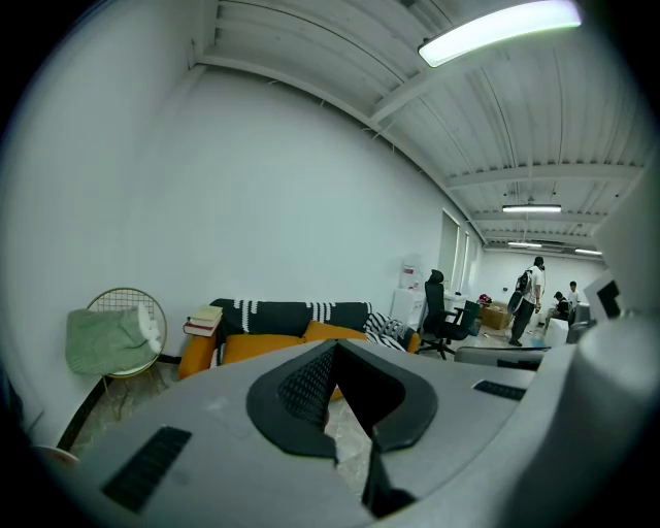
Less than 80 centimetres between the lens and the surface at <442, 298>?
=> No.
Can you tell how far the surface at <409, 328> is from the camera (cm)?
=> 128.7 centimetres.
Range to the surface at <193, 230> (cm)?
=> Maybe 90.4 centimetres.
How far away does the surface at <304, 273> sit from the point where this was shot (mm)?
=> I'd estimate 1359 millimetres.
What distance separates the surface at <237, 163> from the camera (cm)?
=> It's roughly 100.3 centimetres from the lens.
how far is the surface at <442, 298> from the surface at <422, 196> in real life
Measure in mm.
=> Best guess: 1622 millimetres.
